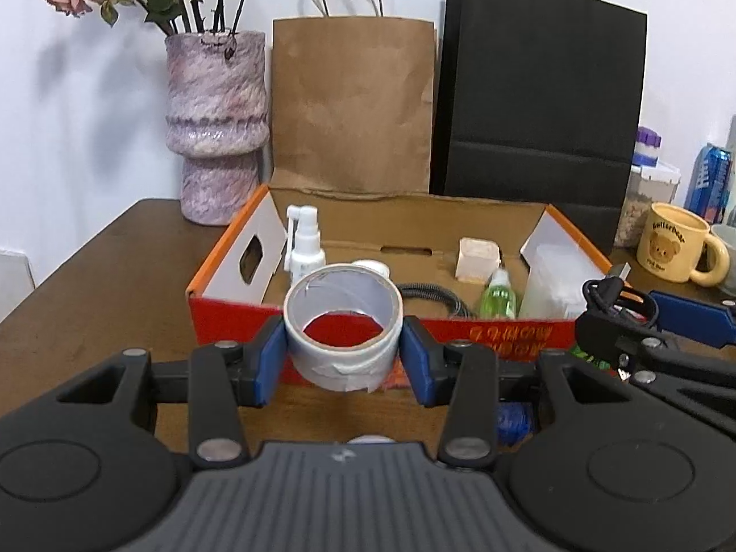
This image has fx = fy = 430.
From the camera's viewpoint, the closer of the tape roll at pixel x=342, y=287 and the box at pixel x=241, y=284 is the tape roll.
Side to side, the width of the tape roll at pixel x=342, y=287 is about 3.9 centimetres.
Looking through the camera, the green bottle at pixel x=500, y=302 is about 34.2 centimetres away.
